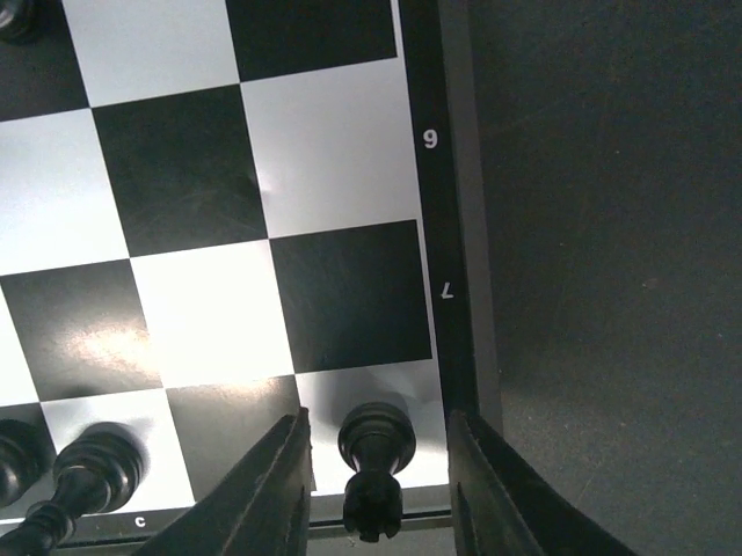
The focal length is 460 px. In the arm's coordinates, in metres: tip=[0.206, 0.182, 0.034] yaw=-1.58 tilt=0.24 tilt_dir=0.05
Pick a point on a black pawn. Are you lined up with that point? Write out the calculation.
Black pawn: at (21, 454)
Going straight down, the gripper lands at: (379, 437)
Error right in the picture ≈ -0.087 m
Error up in the picture ≈ -0.011 m
Picture right, in the arm's axes = (cos(yaw), sin(yaw)) = (cos(-1.58), sin(-1.58)) = (-0.009, -1.000)
Picture up, in the arm's axes = (-sin(yaw), cos(yaw)) = (1.000, -0.009)
Move = error right × picture right + error up × picture up = -0.087 × (-0.009, -1.000) + (-0.011) × (1.000, -0.009) = (-0.010, 0.087) m
New position = tip + move = (0.206, 0.182) + (-0.010, 0.087) = (0.196, 0.269) m
Distance to move = √((-0.010)² + 0.087²) = 0.088 m
Lined up (within 0.02 m)? 0.088 ≥ 0.02, so no
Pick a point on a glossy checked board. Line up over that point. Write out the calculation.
Glossy checked board: at (227, 254)
Going straight down, the gripper lands at: (379, 437)
Error right in the picture ≈ -0.033 m
Error up in the picture ≈ 0.038 m
Picture right, in the arm's axes = (cos(yaw), sin(yaw)) = (cos(-1.58), sin(-1.58)) = (-0.009, -1.000)
Picture up, in the arm's axes = (-sin(yaw), cos(yaw)) = (1.000, -0.009)
Move = error right × picture right + error up × picture up = -0.033 × (-0.009, -1.000) + 0.038 × (1.000, -0.009) = (0.038, 0.033) m
New position = tip + move = (0.206, 0.182) + (0.038, 0.033) = (0.244, 0.215) m
Distance to move = √(0.038² + 0.033²) = 0.050 m
Lined up before the move (within 0.02 m)? 0.050 ≥ 0.02, so no
